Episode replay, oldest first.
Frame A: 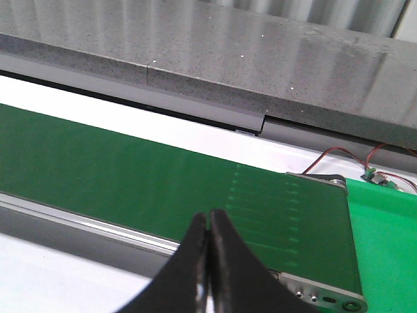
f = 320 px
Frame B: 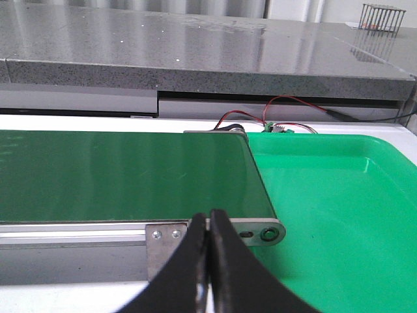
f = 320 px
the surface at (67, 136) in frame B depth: 36 centimetres
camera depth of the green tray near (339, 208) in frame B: 38 centimetres
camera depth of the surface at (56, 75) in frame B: 51 centimetres
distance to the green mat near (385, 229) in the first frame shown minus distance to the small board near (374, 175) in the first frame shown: -8 centimetres
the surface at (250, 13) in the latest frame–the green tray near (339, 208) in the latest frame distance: 92 centimetres
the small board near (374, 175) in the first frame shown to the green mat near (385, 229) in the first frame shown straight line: 11 centimetres
